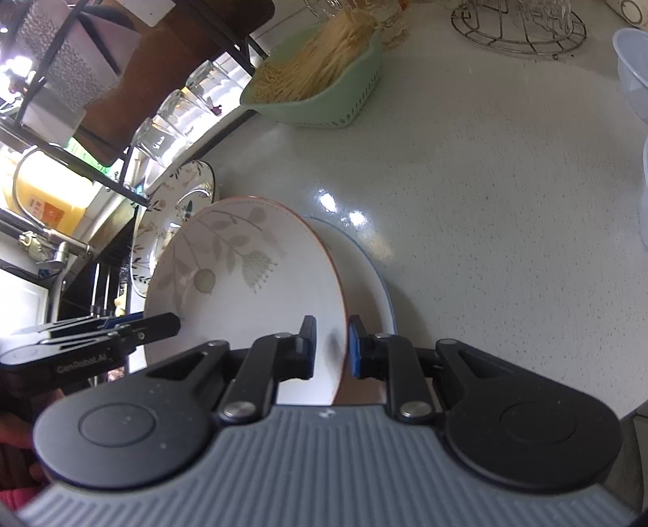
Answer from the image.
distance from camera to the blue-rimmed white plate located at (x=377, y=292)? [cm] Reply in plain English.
Looking through the camera, the blue-rimmed white plate located at (x=377, y=292) is about 15.7 centimetres away.

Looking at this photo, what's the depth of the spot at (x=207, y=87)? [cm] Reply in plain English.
From the viewpoint of this photo, the spot at (x=207, y=87) is 35.3 centimetres away.

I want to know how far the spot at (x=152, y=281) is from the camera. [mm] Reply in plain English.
From where the picture was taken, the spot at (x=152, y=281) is about 205 millimetres away.

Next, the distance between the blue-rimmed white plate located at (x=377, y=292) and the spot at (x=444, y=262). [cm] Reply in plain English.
The Euclidean distance from the blue-rimmed white plate located at (x=377, y=292) to the spot at (x=444, y=262) measures 6.1 centimetres.

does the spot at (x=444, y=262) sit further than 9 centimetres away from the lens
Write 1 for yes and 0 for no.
1

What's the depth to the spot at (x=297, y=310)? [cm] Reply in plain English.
The distance between the lens and the spot at (x=297, y=310) is 18.3 centimetres.

